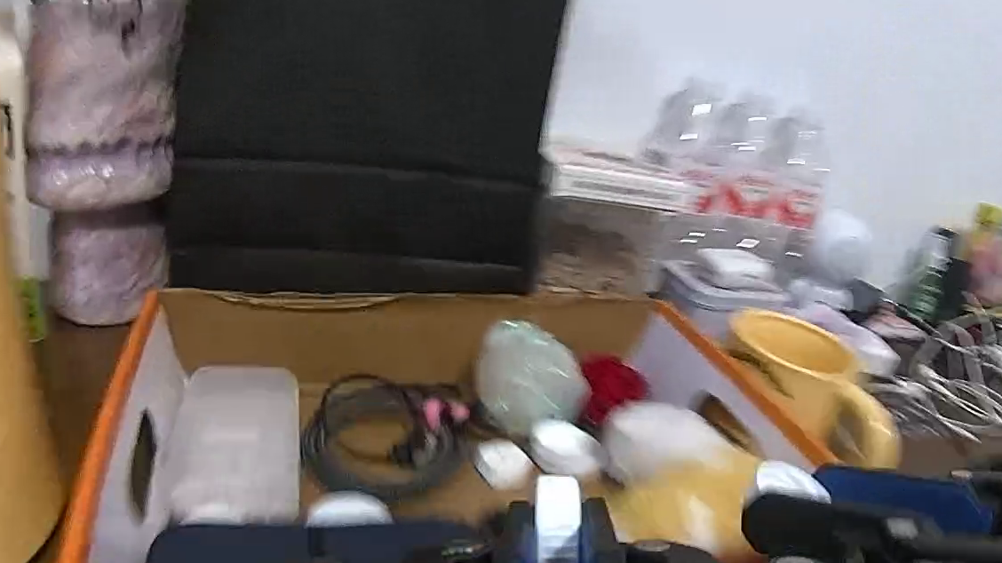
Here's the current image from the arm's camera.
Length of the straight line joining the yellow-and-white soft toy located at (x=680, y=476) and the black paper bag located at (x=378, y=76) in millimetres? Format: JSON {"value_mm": 301}
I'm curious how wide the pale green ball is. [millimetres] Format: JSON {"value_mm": 68}
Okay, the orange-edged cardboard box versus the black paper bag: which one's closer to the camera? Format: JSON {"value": "orange-edged cardboard box"}
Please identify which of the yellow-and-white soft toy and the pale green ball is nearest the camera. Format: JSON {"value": "yellow-and-white soft toy"}
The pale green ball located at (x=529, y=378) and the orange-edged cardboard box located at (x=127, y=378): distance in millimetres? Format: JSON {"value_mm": 213}
